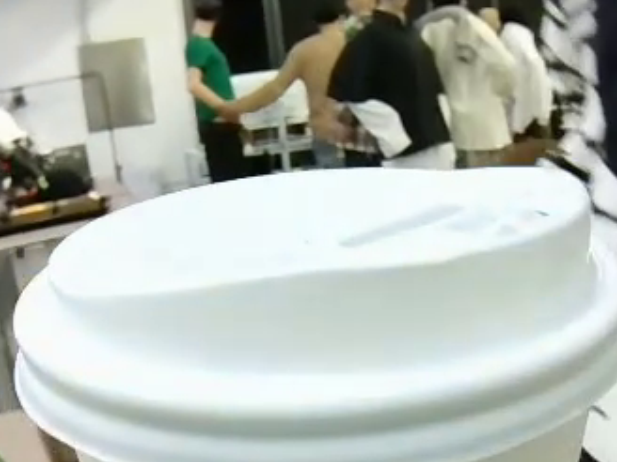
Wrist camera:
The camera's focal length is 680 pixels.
farther one between the surface at (x=32, y=230) and the surface at (x=183, y=179):
the surface at (x=183, y=179)
the surface at (x=155, y=102) depth:
616 centimetres
nearer item, the surface at (x=198, y=89) vs the surface at (x=371, y=40):
the surface at (x=371, y=40)
depth to the surface at (x=170, y=77):
618 centimetres
measured depth of the surface at (x=38, y=213):
207 centimetres
